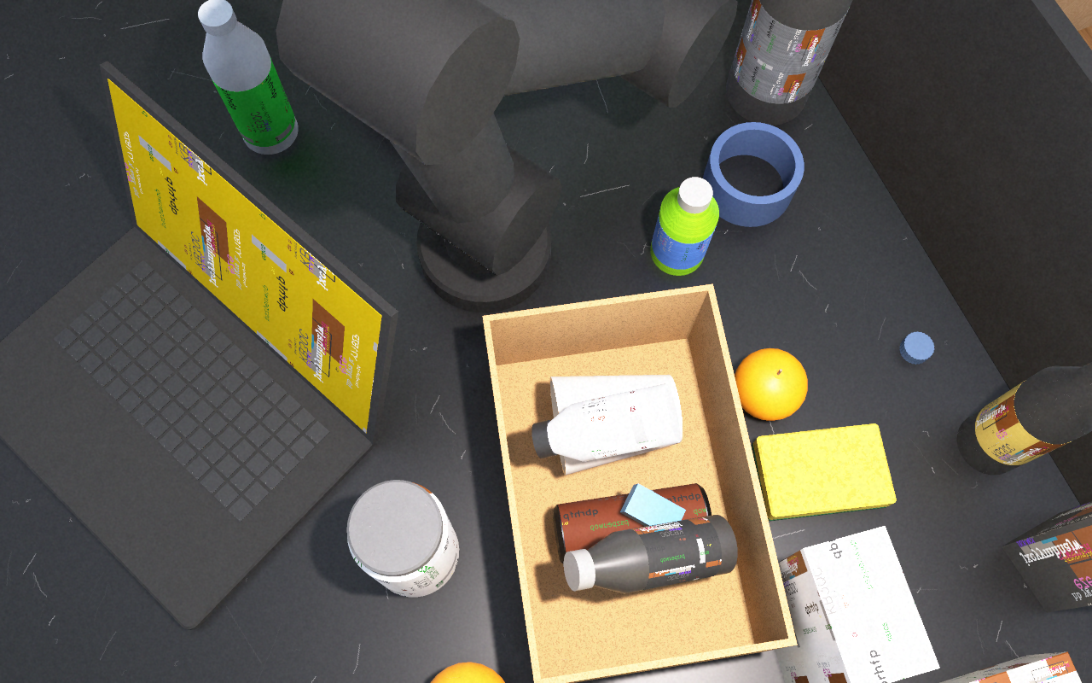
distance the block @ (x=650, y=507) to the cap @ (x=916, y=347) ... 32.3 centimetres.
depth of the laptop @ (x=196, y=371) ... 90.5 centimetres.
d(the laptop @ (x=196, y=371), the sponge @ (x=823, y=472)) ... 58.9 centimetres.
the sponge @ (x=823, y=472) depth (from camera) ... 86.5 centimetres.
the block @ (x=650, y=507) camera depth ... 80.0 centimetres.
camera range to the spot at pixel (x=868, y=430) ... 87.9 centimetres.
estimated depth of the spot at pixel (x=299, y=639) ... 83.4 centimetres.
